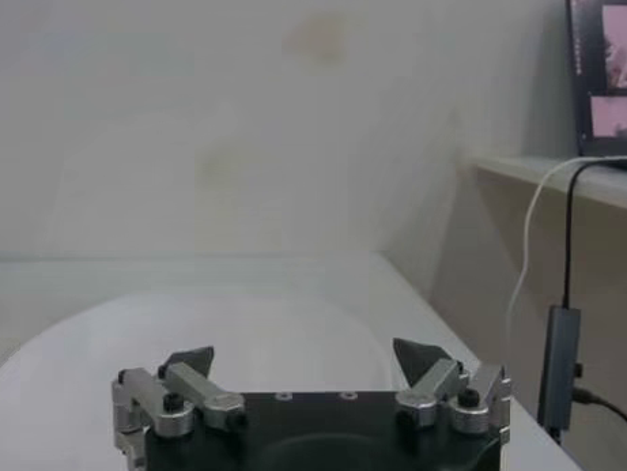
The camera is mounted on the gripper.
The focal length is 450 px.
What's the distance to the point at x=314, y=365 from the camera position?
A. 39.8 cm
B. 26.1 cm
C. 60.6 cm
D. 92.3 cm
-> A
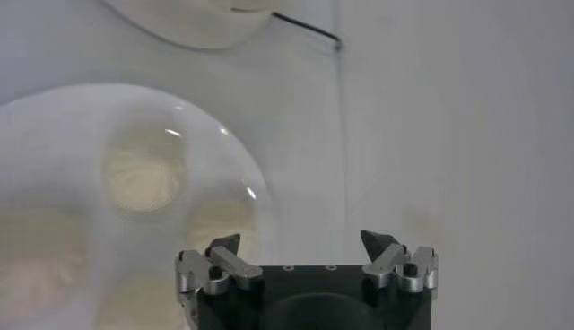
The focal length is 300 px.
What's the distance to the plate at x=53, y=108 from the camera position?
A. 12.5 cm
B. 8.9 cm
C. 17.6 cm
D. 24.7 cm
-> D
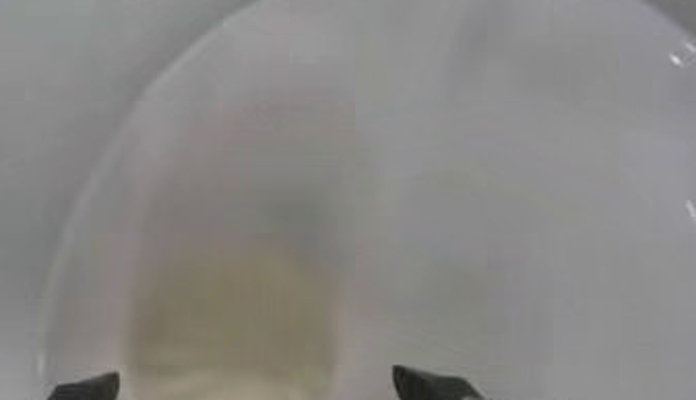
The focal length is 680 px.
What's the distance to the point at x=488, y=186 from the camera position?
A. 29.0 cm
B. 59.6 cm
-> A
